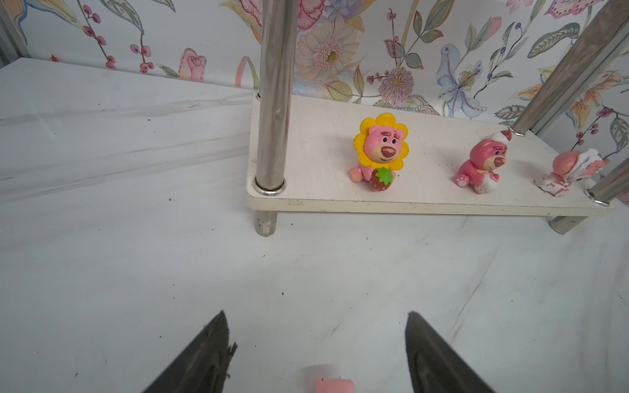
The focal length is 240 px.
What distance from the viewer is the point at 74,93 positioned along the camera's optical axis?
1.167ft

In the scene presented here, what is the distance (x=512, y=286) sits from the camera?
0.945 ft

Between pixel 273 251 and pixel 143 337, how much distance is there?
11.9 cm

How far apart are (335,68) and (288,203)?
0.412 metres

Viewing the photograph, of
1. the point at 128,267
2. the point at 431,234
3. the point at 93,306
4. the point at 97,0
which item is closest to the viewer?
the point at 93,306

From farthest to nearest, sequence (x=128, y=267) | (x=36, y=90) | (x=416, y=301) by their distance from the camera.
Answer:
(x=36, y=90), (x=416, y=301), (x=128, y=267)

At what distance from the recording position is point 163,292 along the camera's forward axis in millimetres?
208

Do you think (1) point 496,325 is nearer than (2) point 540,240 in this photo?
Yes

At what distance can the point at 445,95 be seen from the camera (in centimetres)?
61.6

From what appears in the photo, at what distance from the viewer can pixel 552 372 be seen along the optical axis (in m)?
0.230

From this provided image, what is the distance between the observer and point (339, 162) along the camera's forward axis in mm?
266

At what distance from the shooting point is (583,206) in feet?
1.035

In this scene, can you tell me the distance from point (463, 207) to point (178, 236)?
30.5 centimetres

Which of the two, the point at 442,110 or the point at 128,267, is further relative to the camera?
the point at 442,110

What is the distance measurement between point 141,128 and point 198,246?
0.206 meters

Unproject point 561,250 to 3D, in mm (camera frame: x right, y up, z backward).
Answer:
(363, -74, -348)

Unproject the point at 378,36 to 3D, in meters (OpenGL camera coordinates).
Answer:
(0.135, 0.317, -0.497)

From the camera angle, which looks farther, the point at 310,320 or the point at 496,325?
the point at 496,325

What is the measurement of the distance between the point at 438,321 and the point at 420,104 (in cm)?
53.3

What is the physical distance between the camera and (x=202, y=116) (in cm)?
38.4

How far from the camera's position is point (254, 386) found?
0.180 m

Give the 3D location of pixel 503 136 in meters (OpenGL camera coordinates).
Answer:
(0.205, 0.062, -0.255)

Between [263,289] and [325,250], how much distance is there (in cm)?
7.7
